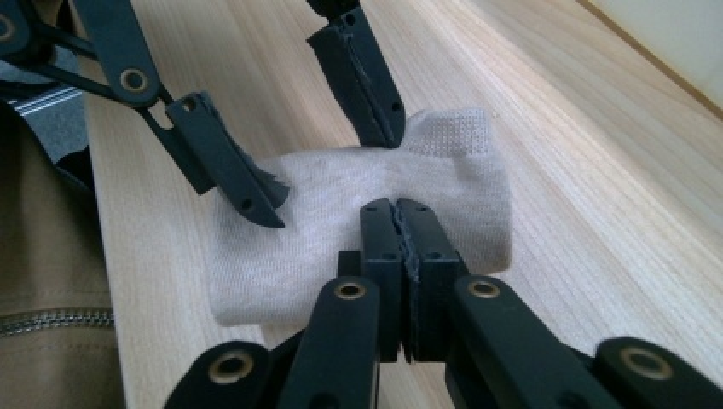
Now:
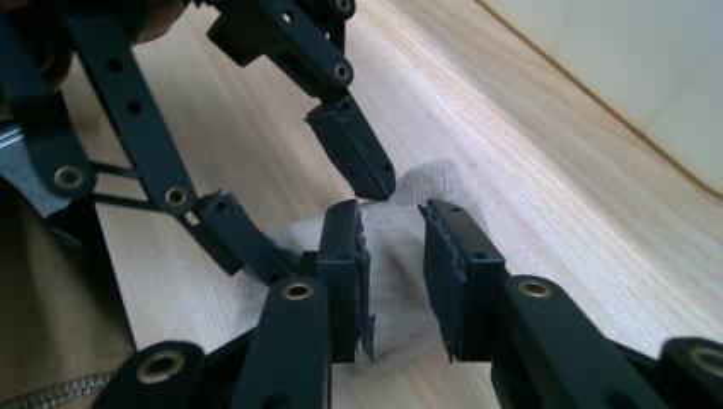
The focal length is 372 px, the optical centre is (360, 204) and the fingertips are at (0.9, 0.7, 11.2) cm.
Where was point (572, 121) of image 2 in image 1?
[615, 78]
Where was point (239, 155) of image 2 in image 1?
[241, 91]
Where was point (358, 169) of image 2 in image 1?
[361, 104]
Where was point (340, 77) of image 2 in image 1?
out of view
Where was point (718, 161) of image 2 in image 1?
out of view
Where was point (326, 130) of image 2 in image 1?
[329, 54]
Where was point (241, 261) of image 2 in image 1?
[211, 178]
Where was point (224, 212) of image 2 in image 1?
[193, 111]
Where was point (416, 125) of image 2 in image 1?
[436, 72]
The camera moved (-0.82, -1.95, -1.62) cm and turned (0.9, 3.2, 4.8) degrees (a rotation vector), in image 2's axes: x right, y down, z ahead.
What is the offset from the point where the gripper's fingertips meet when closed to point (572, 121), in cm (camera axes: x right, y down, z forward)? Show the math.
Same point in image 1: (615, 78)
Lens distortion: small
Without the rotation = (615, 78) rotated by (-0.9, -3.2, -4.8) degrees = (574, 70)
Disparity in y = 70 - 121 = -51 px
Pixels from centre = 70 - 204 = -134 px
Depth = (focal length * move down - pixels from centre * move ahead) / disparity = (372 * (-1.95) - (-134) * (-1.62)) / (-51) = (-725.4 - 217.08) / (-51) = -942.48 / (-51) = 18.5 cm
Right of the camera = (x - centre x) * depth / focal length = (572 - 360) * 18.5 / 372 = 10.5 cm
Down from the camera = (y - centre y) * depth / focal length = (121 - 204) * 18.5 / 372 = -4.1 cm
From the fingertips = (right, down, depth) - fingertips = (10.5, -4.1, 18.5) - (0.9, 0.7, 11.2) = (9.6, -4.8, 7.3) cm
Would the fingertips close on that exact spot? no
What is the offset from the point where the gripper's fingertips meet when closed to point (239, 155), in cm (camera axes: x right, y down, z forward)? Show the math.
Same point in image 1: (241, 91)
Lens distortion: small
Without the rotation = (241, 91) rotated by (-0.9, -3.2, -4.8) degrees = (209, 106)
Disparity in y = 106 - 155 = -49 px
Pixels from centre = 106 - 204 = -98 px
Depth = (focal length * move down - pixels from centre * move ahead) / disparity = (372 * (-1.95) - (-98) * (-1.62)) / (-49) = (-725.4 - 158.76) / (-49) = -884.16 / (-49) = 18.0 cm
Right of the camera = (x - centre x) * depth / focal length = (239 - 360) * 18.0 / 372 = -5.9 cm
Down from the camera = (y - centre y) * depth / focal length = (155 - 204) * 18.0 / 372 = -2.4 cm
From the fingertips = (right, down, depth) - fingertips = (-5.9, -2.4, 18.0) - (0.9, 0.7, 11.2) = (-6.8, -3.1, 6.8) cm
Would the fingertips close on that exact spot? no
